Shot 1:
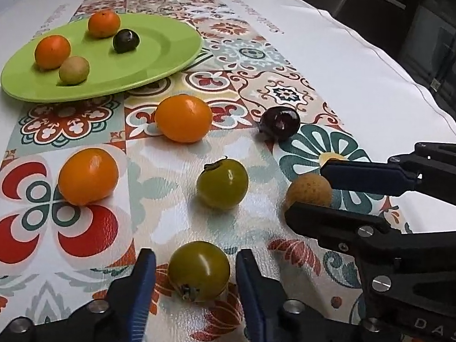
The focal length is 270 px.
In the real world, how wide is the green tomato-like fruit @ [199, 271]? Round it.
3 cm

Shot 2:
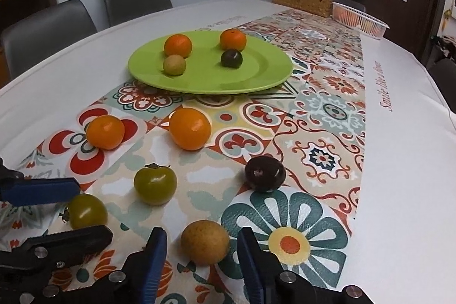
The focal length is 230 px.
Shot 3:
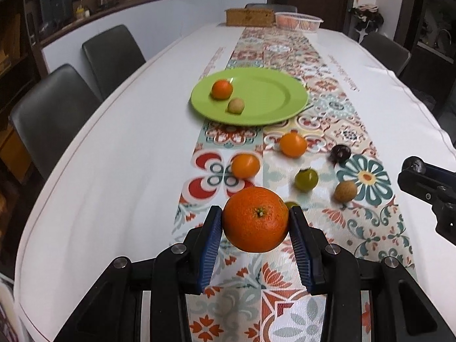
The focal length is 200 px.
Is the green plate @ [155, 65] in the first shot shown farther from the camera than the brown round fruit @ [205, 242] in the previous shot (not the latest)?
yes

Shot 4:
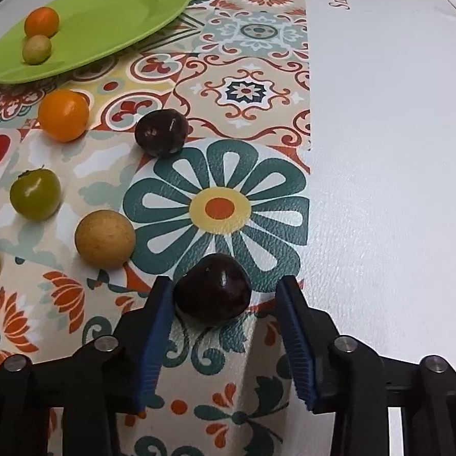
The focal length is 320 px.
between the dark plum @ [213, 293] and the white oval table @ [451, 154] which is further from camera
the white oval table

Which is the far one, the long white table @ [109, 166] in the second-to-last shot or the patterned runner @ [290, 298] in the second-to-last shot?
the long white table

